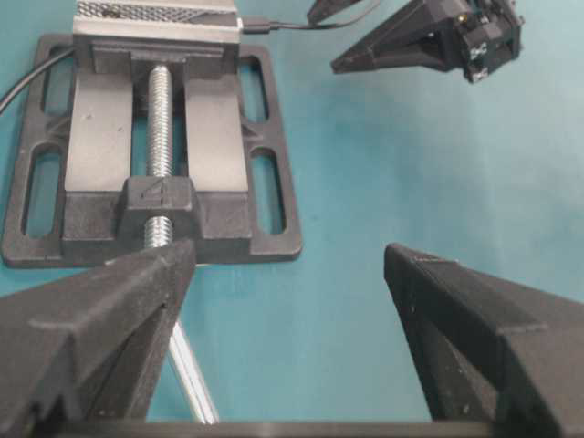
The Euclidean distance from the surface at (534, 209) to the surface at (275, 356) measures 22.1 cm.
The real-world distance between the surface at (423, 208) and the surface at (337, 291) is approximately 9.5 cm.
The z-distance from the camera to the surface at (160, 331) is 14.1 cm.
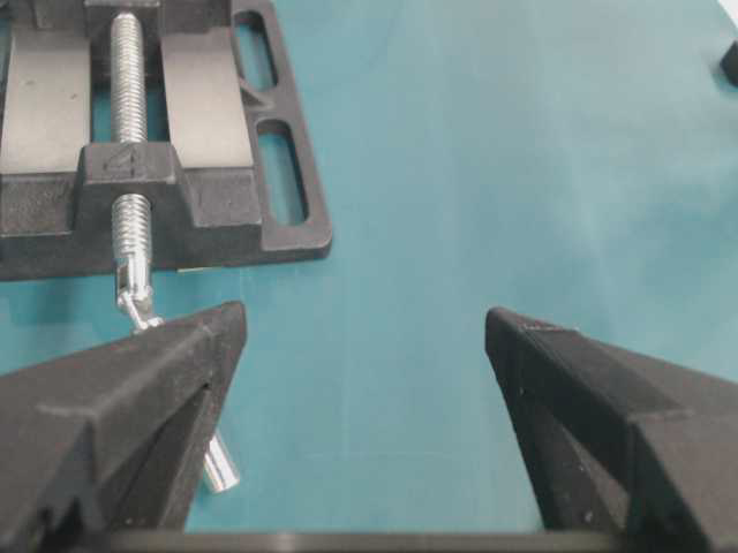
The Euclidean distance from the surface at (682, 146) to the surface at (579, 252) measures 12.4 cm.
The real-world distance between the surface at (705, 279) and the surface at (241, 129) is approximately 23.5 cm.
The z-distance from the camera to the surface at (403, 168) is 37.5 cm.
